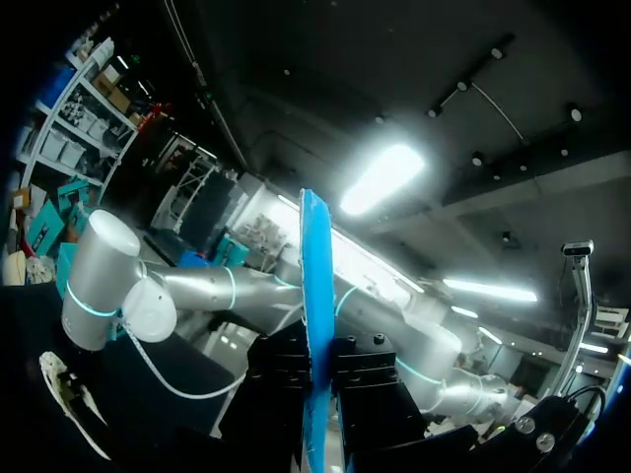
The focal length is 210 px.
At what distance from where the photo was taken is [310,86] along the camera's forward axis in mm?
2335

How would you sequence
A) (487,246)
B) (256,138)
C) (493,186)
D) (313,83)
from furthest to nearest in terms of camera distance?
(256,138), (487,246), (313,83), (493,186)

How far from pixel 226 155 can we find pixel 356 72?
481.6 centimetres

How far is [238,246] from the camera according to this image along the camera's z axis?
2.04 m

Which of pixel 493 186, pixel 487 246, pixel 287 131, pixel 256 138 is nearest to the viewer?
pixel 493 186

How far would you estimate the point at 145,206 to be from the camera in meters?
3.37

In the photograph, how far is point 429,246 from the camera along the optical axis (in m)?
4.38

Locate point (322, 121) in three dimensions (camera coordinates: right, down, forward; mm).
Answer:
(24, -1933, 2921)

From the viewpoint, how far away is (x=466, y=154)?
186.2 cm

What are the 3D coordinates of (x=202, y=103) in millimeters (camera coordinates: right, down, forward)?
(-2612, -3060, 3260)

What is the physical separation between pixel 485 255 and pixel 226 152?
7.05 meters

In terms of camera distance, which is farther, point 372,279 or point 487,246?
point 372,279

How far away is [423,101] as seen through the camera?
5.451 feet

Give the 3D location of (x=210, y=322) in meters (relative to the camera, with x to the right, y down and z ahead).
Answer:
(-0.771, 0.555, 1.227)

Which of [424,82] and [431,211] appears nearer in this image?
[424,82]

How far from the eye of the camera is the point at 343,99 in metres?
2.29

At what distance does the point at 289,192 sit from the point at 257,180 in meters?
1.15

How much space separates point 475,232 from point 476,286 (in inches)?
51.48

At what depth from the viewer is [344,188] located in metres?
4.46

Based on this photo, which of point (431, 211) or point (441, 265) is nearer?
point (431, 211)

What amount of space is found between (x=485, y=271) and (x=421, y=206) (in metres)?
2.31

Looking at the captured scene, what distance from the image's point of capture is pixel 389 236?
5257mm

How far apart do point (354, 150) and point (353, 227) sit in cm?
289.0
